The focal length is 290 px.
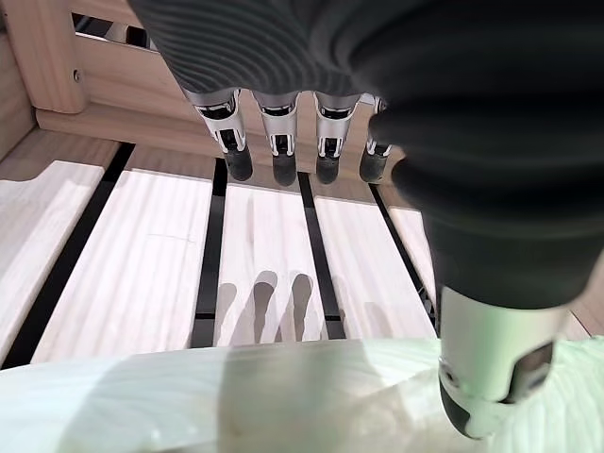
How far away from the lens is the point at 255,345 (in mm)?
161

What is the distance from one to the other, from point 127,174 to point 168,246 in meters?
0.09

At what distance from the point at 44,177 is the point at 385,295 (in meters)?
0.28

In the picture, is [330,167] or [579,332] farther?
[579,332]

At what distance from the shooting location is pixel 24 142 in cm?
24.4

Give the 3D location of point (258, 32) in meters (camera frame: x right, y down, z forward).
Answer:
(-0.011, -0.047, 0.065)

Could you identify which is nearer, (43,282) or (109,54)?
(43,282)

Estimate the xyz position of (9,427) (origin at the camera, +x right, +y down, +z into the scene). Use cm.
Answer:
(-11.6, 7.1, 11.1)

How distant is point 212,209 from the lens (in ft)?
0.82

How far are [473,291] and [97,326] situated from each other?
7.18 inches

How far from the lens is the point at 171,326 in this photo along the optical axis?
0.17 metres

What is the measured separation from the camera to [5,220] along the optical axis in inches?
7.52

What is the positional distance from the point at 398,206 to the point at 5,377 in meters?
0.33

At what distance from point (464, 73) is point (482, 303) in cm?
5.2

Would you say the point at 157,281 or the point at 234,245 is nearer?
the point at 157,281

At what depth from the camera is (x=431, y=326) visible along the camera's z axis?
0.23 metres

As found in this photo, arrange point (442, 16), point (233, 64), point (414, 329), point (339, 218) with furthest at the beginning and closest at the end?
1. point (339, 218)
2. point (414, 329)
3. point (233, 64)
4. point (442, 16)

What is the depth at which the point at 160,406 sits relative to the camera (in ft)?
0.44

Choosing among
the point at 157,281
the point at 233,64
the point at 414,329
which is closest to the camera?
the point at 233,64

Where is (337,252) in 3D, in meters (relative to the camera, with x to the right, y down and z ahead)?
(0.025, 0.008, 0.256)

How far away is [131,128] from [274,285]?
19.9 centimetres

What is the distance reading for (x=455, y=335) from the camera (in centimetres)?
8.4

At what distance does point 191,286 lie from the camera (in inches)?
7.67
